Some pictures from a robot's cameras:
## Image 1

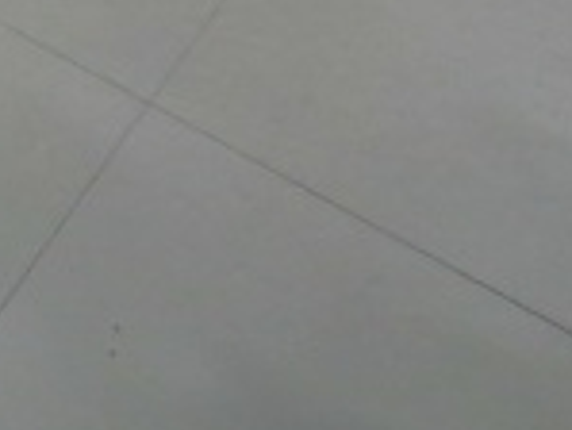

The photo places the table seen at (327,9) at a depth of eight inches.
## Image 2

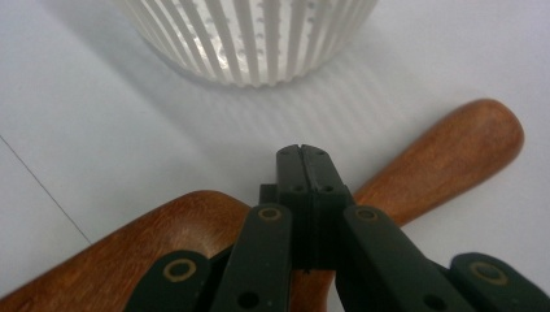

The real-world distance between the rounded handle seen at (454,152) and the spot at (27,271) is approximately eight inches.
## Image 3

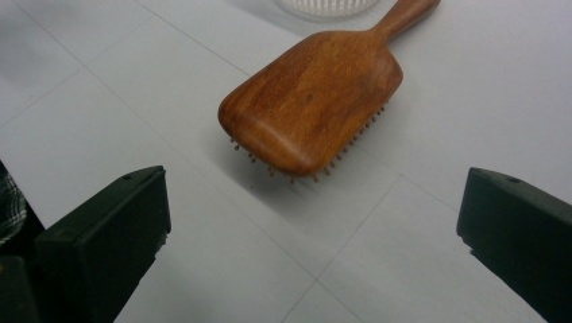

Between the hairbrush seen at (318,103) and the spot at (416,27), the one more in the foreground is the hairbrush seen at (318,103).
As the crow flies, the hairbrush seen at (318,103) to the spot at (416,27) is six inches.
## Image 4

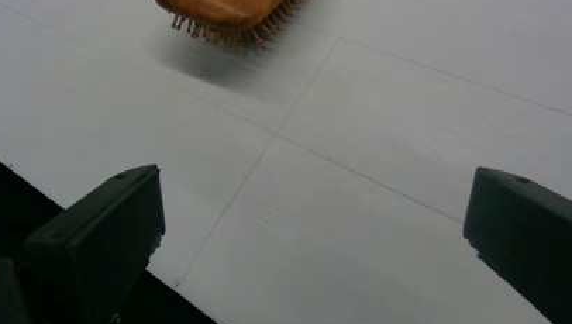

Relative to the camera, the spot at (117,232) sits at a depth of three inches.
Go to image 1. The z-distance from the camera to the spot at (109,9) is eight inches.
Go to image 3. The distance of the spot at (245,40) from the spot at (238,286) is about nine inches.
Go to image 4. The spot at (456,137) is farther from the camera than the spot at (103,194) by five inches.
